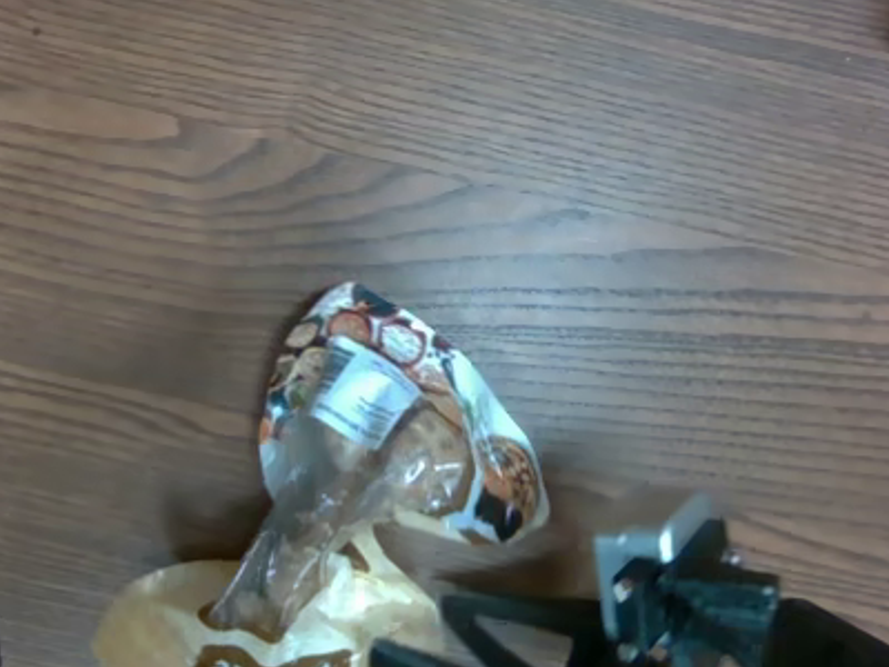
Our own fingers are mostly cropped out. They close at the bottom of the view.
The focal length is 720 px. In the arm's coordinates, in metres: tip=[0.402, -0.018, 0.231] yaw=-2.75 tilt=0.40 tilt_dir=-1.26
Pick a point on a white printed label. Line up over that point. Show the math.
White printed label: at (367, 392)
Spot straight below the gripper: (349, 442)
Error right in the picture ~ 0.007 m
Error up in the picture ~ 0.019 m
Picture right, in the arm's axes = (cos(yaw), sin(yaw)) = (cos(-2.75), sin(-2.75)) = (-0.924, -0.382)
Picture up, in the arm's axes = (-sin(yaw), cos(yaw)) = (0.382, -0.924)
Move = error right * picture right + error up * picture up = 0.007 * (-0.924, -0.382) + 0.019 * (0.382, -0.924) = (0.001, -0.020) m
Goal = tip + move = (0.402, -0.018) + (0.001, -0.020) = (0.403, -0.038) m
Distance to move = sqrt(0.001**2 + (-0.020)**2) = 0.02002 m
Lined up to begin with (within 0.02 m)? 0.02002 >= 0.02, so no
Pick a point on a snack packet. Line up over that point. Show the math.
Snack packet: at (234, 641)
Spot straight below the gripper: (349, 442)
Error right in the picture ~ -0.046 m
Error up in the picture ~ -0.080 m
Picture right, in the arm's axes = (cos(yaw), sin(yaw)) = (cos(-2.75), sin(-2.75)) = (-0.924, -0.382)
Picture up, in the arm's axes = (-sin(yaw), cos(yaw)) = (0.382, -0.924)
Move = error right * picture right + error up * picture up = -0.046 * (-0.924, -0.382) + (-0.080) * (0.382, -0.924) = (0.012, 0.091) m
Goal = tip + move = (0.402, -0.018) + (0.012, 0.091) = (0.414, 0.073) m
Distance to move = sqrt(0.012**2 + 0.091**2) = 0.092 m
Lined up to begin with (within 0.02 m)? 0.092 >= 0.02, so no
